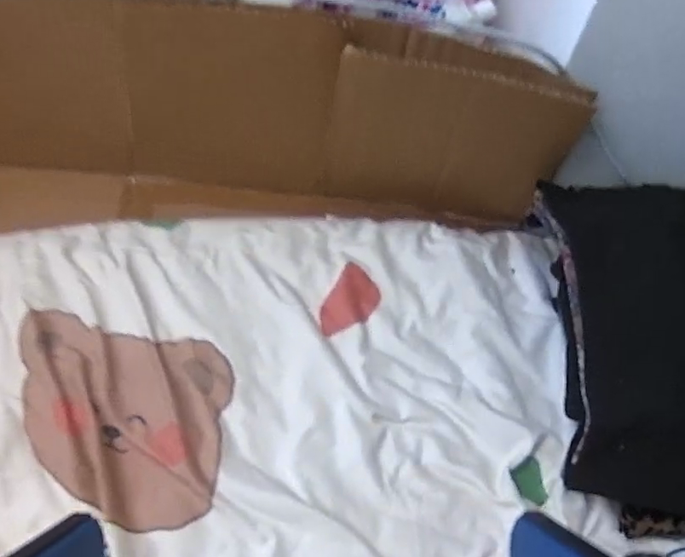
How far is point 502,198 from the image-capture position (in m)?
0.671

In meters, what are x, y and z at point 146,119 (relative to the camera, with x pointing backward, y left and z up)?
(-0.640, 0.205, 0.173)

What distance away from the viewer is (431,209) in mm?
698

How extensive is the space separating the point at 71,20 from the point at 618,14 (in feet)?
1.668

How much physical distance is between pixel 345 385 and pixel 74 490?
0.245 m

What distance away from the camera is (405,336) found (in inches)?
23.13

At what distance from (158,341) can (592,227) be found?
421mm

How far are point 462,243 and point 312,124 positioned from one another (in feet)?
0.631

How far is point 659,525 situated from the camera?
1.623ft

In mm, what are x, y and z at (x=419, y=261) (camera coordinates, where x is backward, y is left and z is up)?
(-633, -77, 17)

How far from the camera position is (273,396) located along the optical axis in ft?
1.742

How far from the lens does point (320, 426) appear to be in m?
0.520

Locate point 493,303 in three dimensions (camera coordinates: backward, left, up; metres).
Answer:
(-0.612, -0.148, -0.023)

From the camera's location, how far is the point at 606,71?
55.9 centimetres

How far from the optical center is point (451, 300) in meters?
0.611

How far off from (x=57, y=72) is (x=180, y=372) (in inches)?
13.57

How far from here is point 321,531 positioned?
46.4 centimetres

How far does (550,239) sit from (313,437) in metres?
0.356

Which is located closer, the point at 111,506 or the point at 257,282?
the point at 111,506

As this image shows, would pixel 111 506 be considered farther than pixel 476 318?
No
